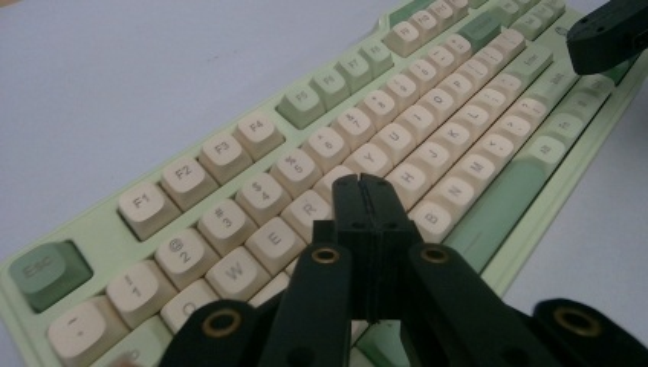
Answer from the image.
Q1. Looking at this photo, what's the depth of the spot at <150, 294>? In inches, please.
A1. 4.5in

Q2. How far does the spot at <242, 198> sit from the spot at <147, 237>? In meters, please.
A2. 0.040m

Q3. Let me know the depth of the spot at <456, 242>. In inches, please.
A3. 5.2in

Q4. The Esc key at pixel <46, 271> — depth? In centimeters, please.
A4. 11.3cm

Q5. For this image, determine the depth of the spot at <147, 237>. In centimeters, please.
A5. 13.1cm

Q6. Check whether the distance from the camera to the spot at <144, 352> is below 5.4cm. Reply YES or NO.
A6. NO

